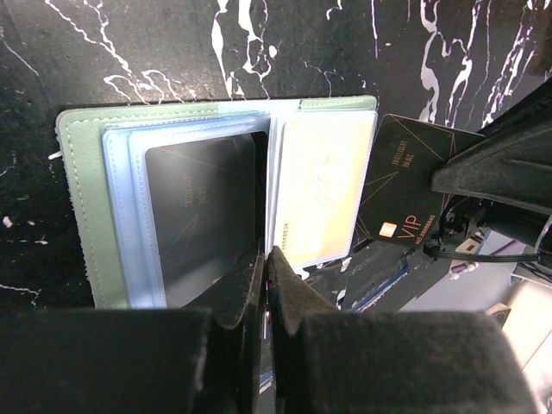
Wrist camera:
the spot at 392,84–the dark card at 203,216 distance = 5.5 inches
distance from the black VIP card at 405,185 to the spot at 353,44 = 3.3 inches
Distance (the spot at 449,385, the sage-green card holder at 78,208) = 5.1 inches
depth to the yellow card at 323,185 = 7.3 inches
